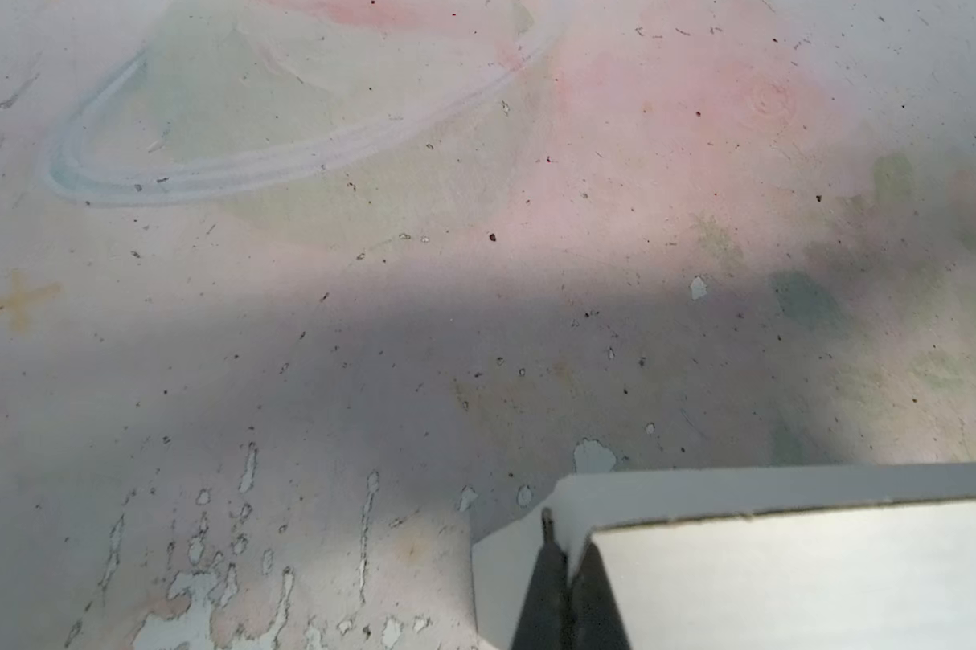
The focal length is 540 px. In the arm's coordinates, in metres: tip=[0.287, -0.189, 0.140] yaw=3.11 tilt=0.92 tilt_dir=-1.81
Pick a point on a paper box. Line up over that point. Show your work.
Paper box: at (940, 568)
Spot straight below the gripper: (465, 539)
Offset right in the picture ≈ 0.075 m
Offset up in the picture ≈ -0.002 m
Picture right, in the arm's axes = (cos(yaw), sin(yaw)) = (cos(3.11), sin(3.11)) = (-1.000, 0.032)
Picture up, in the arm's axes = (-sin(yaw), cos(yaw)) = (-0.032, -1.000)
Move = offset right × picture right + offset up × picture up = 0.075 × (-1.000, 0.032) + (-0.002) × (-0.032, -1.000) = (-0.075, 0.004) m
Goal = tip + move = (0.287, -0.189) + (-0.075, 0.004) = (0.212, -0.185) m
Distance to move = √((-0.075)² + 0.004²) = 0.075 m
Lined up before moving (within 0.02 m)? 0.075 ≥ 0.02, so no
